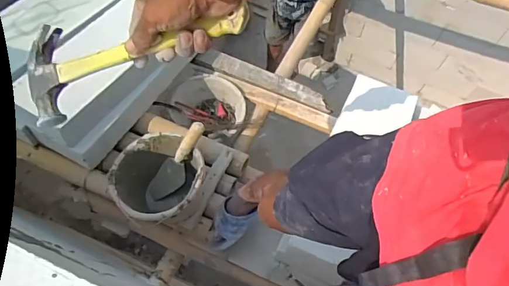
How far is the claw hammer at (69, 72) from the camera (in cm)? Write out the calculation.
Edge pixels: (28, 52), (244, 28)
Actual size parallel to the image plane ≈ 24.4 cm
Size in the image = √((244 − 28)² + (52 − 28)²) = 217 px
Focal length ≈ 420 px
Depth = focal length × actual size ÷ size in the image = 420 × 24.4 ÷ 217 = 47.2 cm
